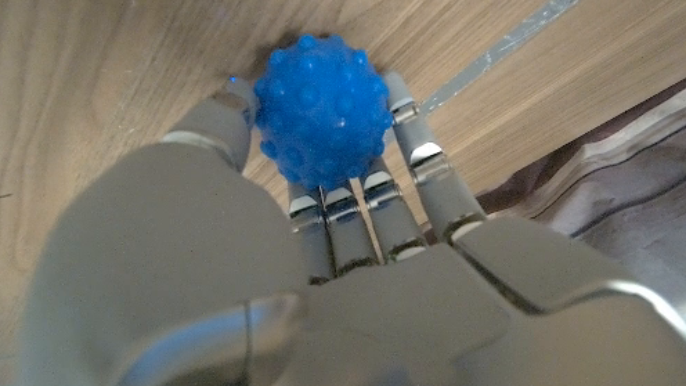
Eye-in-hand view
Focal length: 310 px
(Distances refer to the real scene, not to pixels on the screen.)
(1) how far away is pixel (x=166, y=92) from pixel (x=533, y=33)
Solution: approx. 206 mm
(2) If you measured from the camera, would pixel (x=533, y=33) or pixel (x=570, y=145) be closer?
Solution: pixel (x=533, y=33)
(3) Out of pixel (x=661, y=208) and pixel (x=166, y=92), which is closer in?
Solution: pixel (x=166, y=92)
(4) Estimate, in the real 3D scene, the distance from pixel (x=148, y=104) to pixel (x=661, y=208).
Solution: approx. 482 mm
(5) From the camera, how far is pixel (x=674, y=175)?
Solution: approx. 344 mm
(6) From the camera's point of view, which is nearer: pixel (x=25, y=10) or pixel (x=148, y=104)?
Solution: pixel (x=25, y=10)
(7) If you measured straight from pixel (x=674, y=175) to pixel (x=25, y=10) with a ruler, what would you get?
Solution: approx. 526 mm
